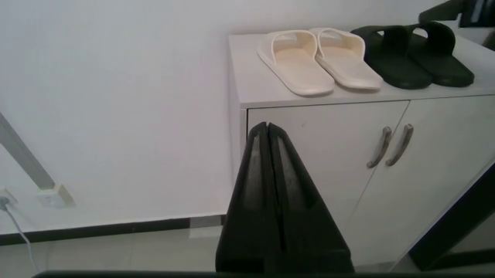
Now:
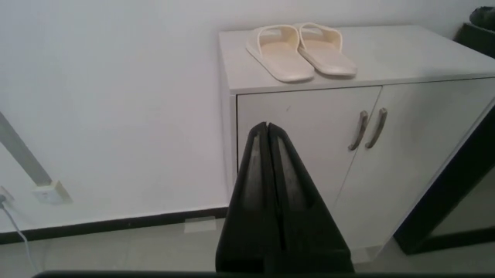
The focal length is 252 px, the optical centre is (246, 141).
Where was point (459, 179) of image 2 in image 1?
[486, 198]
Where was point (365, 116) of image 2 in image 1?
[388, 132]
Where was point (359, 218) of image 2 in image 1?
[373, 235]
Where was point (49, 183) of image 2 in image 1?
[53, 187]
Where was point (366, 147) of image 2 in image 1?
[387, 164]
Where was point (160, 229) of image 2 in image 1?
[164, 235]
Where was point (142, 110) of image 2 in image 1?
[147, 115]
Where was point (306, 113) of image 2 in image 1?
[323, 129]
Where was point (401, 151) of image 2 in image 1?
[424, 169]
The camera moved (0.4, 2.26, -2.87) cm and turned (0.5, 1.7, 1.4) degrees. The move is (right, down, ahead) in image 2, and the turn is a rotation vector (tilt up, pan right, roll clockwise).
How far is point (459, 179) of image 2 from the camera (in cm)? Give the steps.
Same point in image 1: (486, 198)
Lens distortion: small
Corrected for the turn = (486, 198) rotated by (-0.5, -1.7, -1.4) degrees = (474, 193)
Shift in x = 474 − 459 = 15 px
Pixels from centre = 474 − 246 = 228 px
Depth = (focal length × move right − pixels from centre × move ahead) / shift = (252 × 0.4 − 228 × (-2.87)) / 15 = (100.8 − (-654.36)) / 15 = 755.16 / 15 = 50.3 cm
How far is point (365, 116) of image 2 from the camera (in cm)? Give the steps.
Same point in image 1: (388, 132)
Lens distortion: small
Corrected for the turn = (388, 132) rotated by (-0.5, -1.7, -1.4) degrees = (378, 131)
Shift in y = 131 − 116 = 15 px
Pixels from centre = 131 − 141 = -10 px
Depth = (focal length × move down − pixels from centre × move ahead) / shift = (252 × 2.26 − (-10) × (-2.87)) / 15 = (569.52 − 28.7) / 15 = 540.82 / 15 = 36.1 cm
